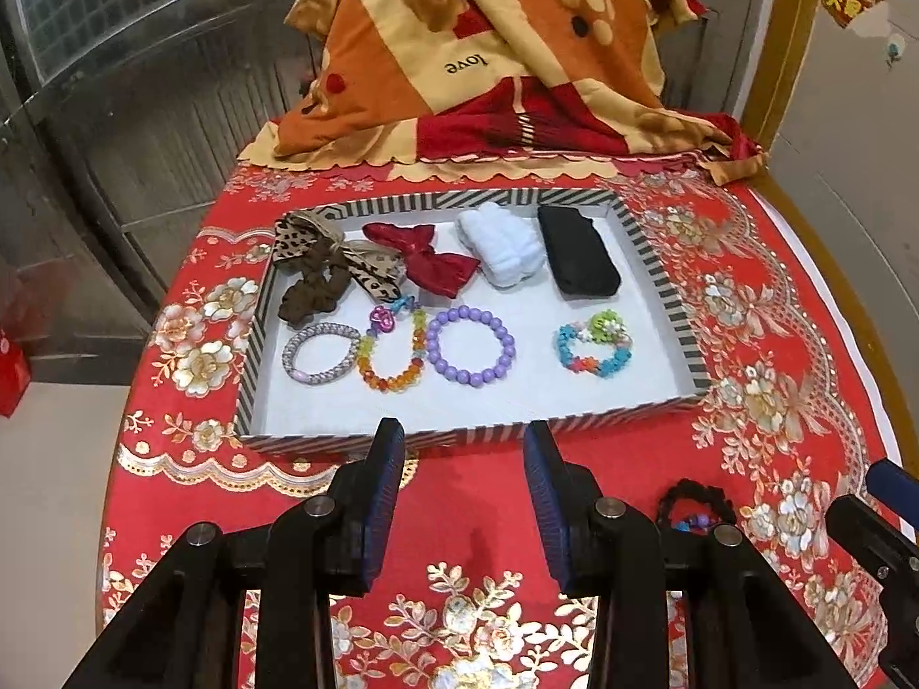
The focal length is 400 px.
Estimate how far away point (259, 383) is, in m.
0.274
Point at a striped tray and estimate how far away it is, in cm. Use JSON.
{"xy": [679, 350], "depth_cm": 28.4}
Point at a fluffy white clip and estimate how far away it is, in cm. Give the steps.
Pixel: (508, 247)
Endpoints: (477, 257), (529, 223)
Size in the image = √((529 - 477)² + (257 - 223)²) = 62 px
True size ≈ 5.3 cm
Distance = focal length × true size / size in the image = 400 × 5.3 / 62 = 34.2 cm
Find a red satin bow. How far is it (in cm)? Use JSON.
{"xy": [442, 273], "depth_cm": 31.5}
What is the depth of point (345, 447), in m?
0.247
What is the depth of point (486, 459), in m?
0.260
